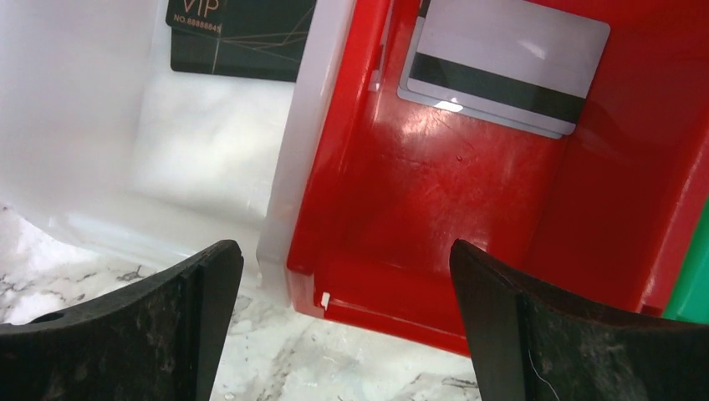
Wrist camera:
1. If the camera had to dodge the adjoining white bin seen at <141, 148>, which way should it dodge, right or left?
Right.
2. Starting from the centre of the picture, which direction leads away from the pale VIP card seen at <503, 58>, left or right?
Left.
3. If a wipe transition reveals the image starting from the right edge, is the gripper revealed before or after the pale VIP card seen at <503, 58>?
After.
